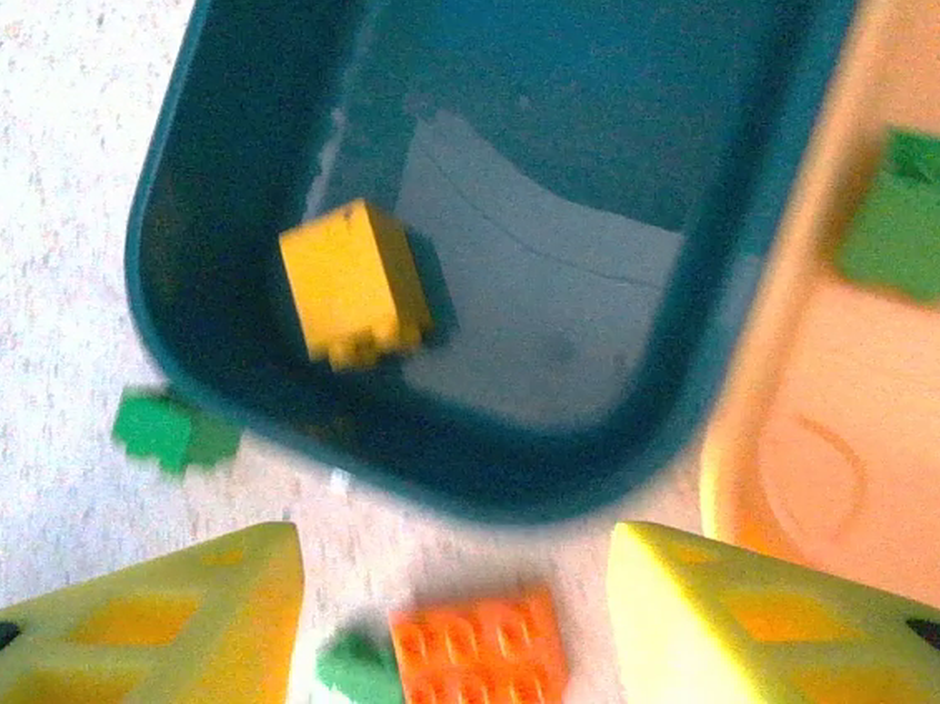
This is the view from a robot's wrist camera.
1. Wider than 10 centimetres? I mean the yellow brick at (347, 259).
No.
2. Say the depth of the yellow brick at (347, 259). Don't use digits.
Twenty centimetres.
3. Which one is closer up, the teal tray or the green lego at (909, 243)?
The green lego.
